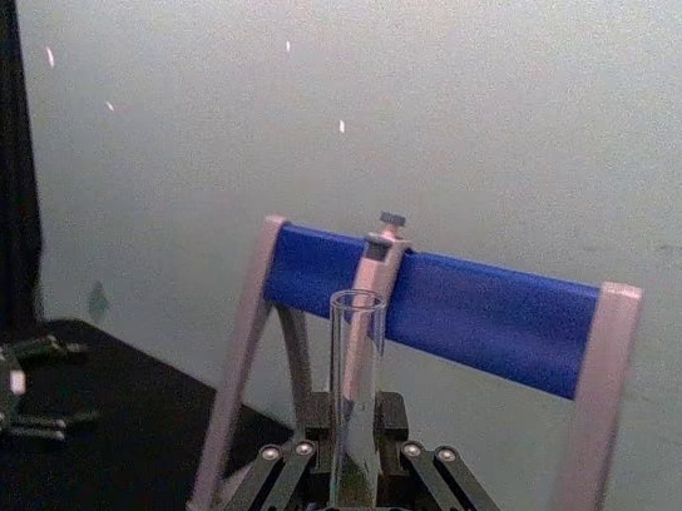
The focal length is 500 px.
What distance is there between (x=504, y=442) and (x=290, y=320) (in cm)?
23.1

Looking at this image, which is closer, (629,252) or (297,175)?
(629,252)

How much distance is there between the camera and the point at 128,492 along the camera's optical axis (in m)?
0.467

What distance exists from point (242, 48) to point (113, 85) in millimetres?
282

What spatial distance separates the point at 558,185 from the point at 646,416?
0.636ft

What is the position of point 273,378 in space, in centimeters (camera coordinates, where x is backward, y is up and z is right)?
(-62.5, -15.6, -8.5)

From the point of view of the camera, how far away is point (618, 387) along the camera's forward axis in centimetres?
27.6

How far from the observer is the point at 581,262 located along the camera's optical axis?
404 mm

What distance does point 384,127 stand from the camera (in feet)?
1.609

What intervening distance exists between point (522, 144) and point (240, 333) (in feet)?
0.964

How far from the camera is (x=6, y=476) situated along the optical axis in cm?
46.9

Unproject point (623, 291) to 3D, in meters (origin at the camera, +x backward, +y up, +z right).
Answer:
(-0.286, -0.021, 0.163)

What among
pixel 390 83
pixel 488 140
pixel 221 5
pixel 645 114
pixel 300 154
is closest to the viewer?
pixel 645 114

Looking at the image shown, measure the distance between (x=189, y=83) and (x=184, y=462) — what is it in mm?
467

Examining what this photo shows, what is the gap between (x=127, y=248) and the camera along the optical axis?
30.66 inches

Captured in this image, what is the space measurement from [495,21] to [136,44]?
0.524m

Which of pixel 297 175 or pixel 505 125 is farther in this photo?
pixel 297 175

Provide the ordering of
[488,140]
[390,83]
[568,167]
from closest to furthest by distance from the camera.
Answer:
[568,167]
[488,140]
[390,83]

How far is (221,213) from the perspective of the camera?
2.108 ft

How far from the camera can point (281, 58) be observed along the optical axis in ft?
1.813

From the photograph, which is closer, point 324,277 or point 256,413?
point 324,277

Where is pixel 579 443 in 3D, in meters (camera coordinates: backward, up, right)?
(-0.283, -0.108, 0.136)

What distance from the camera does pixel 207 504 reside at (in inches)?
17.86
